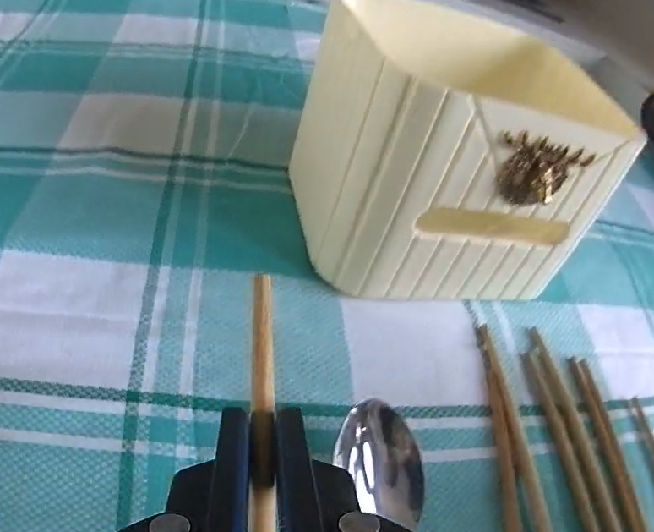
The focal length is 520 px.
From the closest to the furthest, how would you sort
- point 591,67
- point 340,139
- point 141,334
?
point 141,334
point 340,139
point 591,67

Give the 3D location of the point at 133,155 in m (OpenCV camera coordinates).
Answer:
(-0.121, -0.072, 0.311)

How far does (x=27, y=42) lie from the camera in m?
0.391

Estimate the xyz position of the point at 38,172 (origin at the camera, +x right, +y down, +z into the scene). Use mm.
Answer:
(-173, -59, 279)

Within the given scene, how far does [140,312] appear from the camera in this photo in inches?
9.14

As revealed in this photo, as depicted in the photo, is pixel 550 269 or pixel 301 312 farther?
pixel 550 269

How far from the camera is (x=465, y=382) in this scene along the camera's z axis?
25.7 centimetres

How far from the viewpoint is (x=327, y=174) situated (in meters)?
0.263

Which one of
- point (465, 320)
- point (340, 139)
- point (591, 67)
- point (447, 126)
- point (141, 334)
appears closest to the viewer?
point (447, 126)

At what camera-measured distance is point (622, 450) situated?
0.252 metres

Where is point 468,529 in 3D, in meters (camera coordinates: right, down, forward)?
(0.065, 0.112, 0.202)

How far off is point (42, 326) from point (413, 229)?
178mm

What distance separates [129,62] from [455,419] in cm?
37.0

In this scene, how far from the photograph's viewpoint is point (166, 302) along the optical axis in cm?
24.1

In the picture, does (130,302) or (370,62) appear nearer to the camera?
(370,62)

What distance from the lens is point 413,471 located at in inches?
7.76

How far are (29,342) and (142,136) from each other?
173 mm

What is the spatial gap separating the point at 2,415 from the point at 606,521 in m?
0.288

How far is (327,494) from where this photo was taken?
0.275 ft

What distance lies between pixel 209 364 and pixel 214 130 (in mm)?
189

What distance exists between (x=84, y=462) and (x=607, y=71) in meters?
0.831

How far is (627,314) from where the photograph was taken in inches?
13.34
